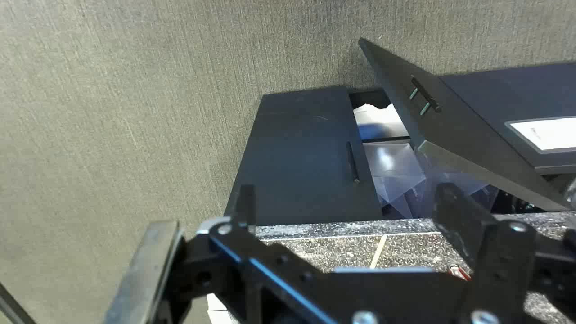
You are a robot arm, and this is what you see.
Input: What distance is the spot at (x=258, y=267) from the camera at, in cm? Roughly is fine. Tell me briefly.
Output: 9 centimetres from the camera.
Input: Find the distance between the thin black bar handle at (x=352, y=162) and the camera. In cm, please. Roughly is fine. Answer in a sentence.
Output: The camera is 74 centimetres from the thin black bar handle at (x=352, y=162).
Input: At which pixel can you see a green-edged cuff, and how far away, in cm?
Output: This photo doesn't show any green-edged cuff.
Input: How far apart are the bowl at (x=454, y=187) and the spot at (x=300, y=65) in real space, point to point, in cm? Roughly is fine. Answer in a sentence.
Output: I can't see the bowl here.
